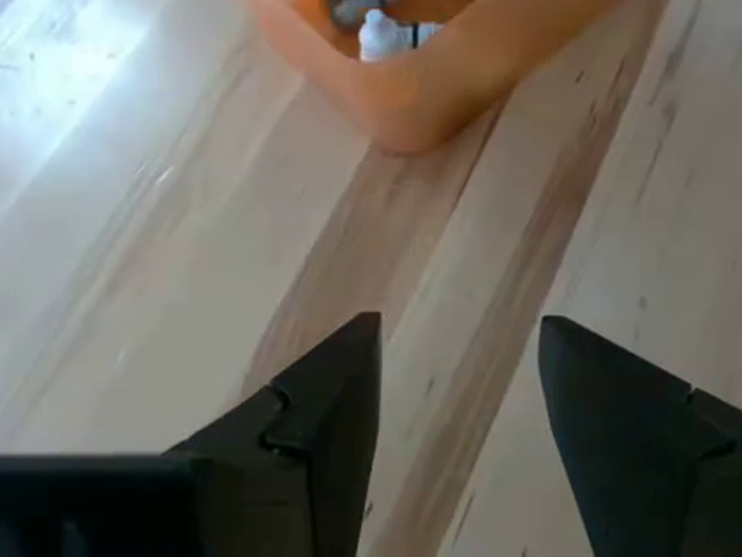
**How much more forward travel do the fingers need to be level with the orange box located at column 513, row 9?
A) 12.2 cm
B) 18.5 cm**
A

**Which way, and how far, should the hand shift sideways to be centered on the orange box?
A) 2.3 cm to the right
B) 2.3 cm to the left**
A

